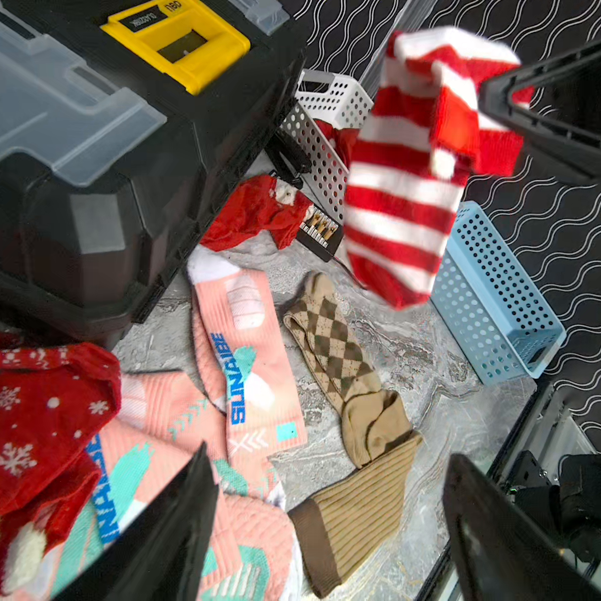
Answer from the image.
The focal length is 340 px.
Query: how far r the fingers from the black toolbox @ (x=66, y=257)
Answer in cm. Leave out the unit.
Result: 17.0
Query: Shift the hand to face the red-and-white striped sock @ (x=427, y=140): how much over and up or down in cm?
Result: 5.1 to the right; 7.1 up
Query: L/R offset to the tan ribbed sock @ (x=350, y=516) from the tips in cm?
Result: 1.9 to the right
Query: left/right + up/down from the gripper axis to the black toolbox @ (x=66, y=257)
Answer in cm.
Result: 13.7 to the left; 2.1 up
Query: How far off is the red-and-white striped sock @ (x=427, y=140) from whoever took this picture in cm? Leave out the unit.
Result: 18.0
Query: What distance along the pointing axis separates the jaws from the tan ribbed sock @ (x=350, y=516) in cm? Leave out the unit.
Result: 14.0
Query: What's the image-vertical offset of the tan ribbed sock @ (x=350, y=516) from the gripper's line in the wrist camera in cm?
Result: 25.9 down
